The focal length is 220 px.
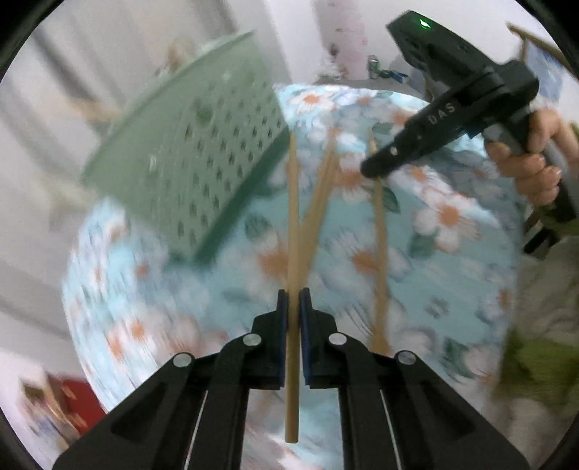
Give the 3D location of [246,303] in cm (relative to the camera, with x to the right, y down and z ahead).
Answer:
(-3.2, 4.4, 15.9)

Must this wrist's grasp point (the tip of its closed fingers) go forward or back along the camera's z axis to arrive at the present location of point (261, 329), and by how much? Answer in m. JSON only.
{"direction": "back", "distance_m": 0.045}

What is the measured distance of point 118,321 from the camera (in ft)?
0.556

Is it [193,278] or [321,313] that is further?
[193,278]

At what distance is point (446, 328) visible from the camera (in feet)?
0.374

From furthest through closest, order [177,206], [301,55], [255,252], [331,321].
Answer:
[301,55], [255,252], [177,206], [331,321]

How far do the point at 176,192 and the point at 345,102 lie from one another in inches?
8.90

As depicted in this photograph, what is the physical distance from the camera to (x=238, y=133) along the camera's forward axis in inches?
6.51

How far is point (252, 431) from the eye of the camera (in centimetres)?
11.2

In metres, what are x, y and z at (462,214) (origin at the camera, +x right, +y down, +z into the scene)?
(0.147, -0.025, 0.145)

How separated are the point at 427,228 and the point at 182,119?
0.194 metres

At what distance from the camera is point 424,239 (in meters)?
0.147

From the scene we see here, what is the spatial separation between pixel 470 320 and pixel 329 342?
0.119 m

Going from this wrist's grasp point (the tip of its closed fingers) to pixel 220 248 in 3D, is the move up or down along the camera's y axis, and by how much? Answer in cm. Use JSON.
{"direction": "up", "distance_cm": 3.1}

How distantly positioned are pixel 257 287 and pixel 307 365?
0.326 feet

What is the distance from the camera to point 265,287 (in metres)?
0.161

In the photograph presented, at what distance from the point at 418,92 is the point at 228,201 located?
1509mm

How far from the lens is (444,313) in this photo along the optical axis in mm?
119

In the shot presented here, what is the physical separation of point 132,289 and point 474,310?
0.302 metres

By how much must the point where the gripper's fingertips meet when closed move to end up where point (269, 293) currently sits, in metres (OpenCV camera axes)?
(-0.014, 0.001, 0.028)

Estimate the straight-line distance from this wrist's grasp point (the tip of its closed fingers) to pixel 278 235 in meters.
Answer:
0.065

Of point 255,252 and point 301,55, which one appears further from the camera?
point 301,55

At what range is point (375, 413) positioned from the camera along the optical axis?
1.64 inches

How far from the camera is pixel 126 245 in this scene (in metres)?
0.216

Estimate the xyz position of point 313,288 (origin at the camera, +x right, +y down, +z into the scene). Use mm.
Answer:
(17, 31, 152)

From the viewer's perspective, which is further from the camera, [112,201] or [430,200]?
[430,200]

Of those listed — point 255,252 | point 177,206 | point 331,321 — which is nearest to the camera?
point 331,321
